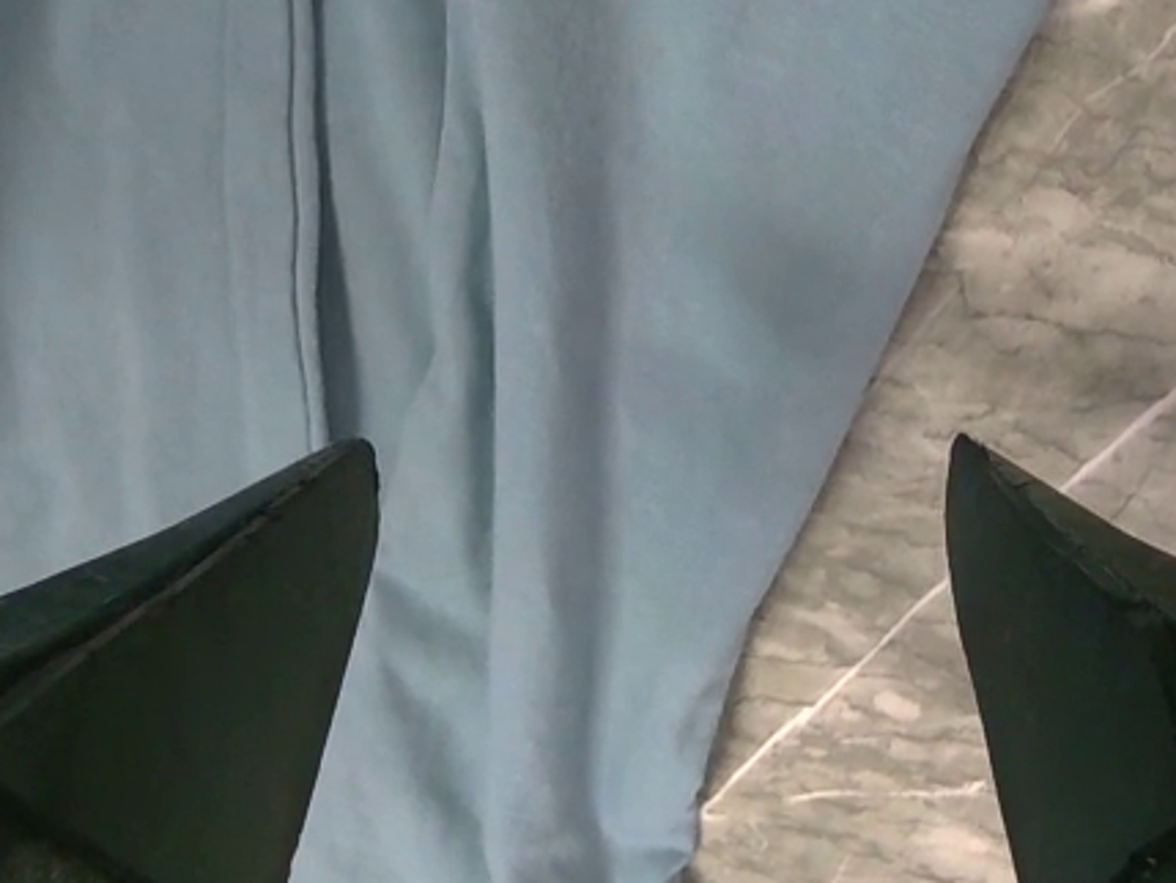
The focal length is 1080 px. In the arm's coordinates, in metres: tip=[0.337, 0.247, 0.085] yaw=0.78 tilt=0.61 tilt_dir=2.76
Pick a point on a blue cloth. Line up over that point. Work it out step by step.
Blue cloth: at (481, 78)
Where the gripper would land: (768, 319)
Error right in the image ≈ -0.058 m
Error up in the image ≈ 0.046 m
Image right, in the arm's axes = (cos(yaw), sin(yaw)) = (cos(0.78), sin(0.78)) = (0.711, 0.703)
Image up, in the arm's axes = (-sin(yaw), cos(yaw)) = (-0.703, 0.711)
Move = error right × image right + error up × image up = -0.058 × (0.711, 0.703) + 0.046 × (-0.703, 0.711) = (-0.074, -0.008) m
Target = tip + move = (0.337, 0.247) + (-0.074, -0.008) = (0.263, 0.239) m
Length of the move = √((-0.074)² + (-0.008)²) = 0.074 m
Lined up to begin with (within 0.02 m)? 0.074 ≥ 0.02, so no
